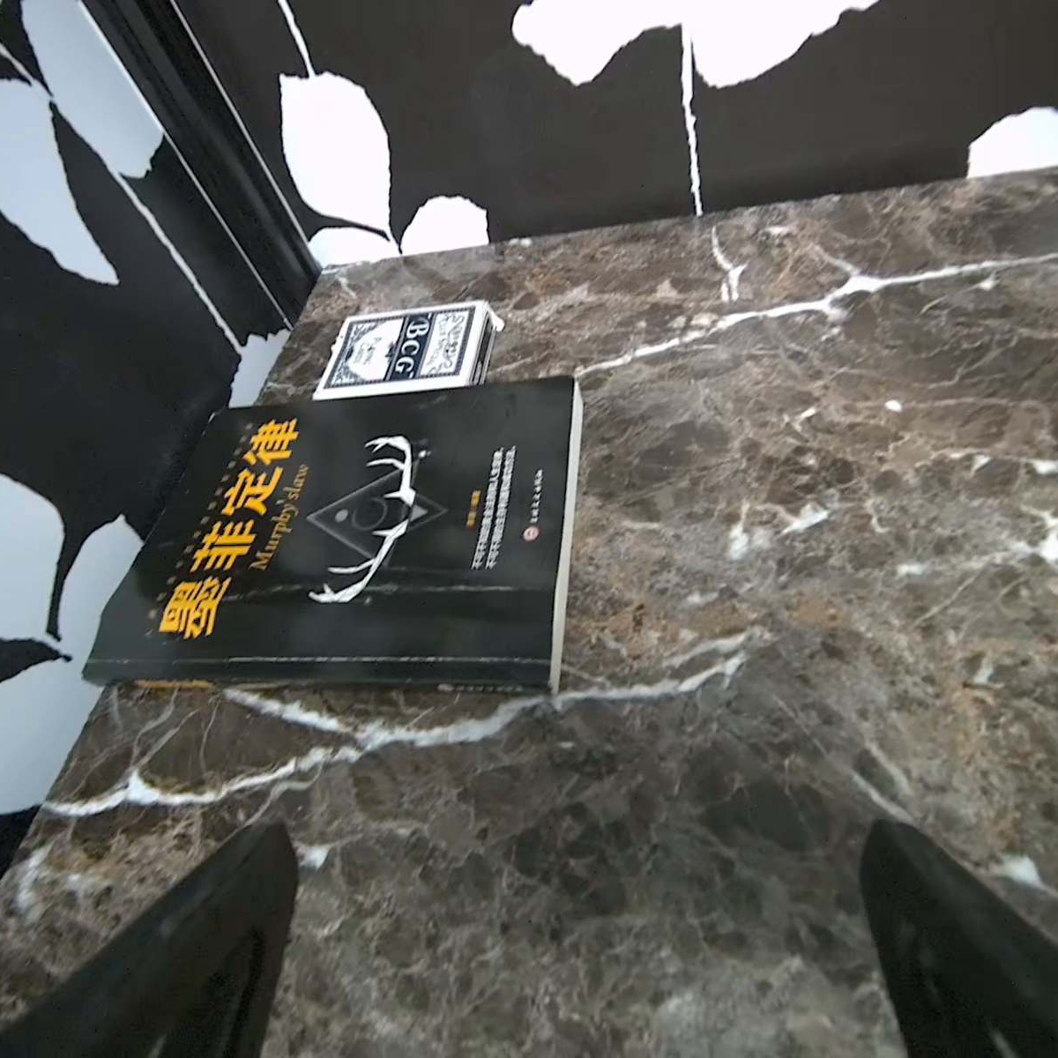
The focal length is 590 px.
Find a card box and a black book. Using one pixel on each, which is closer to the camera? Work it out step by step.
Card box: at (406, 353), depth ≈ 33.0 cm
Black book: at (364, 532), depth ≈ 26.5 cm
Compare the depths: 26.5 < 33.0
Closer: black book
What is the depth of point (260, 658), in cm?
24.0
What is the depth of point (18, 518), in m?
0.271
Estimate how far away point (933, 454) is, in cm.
25.0
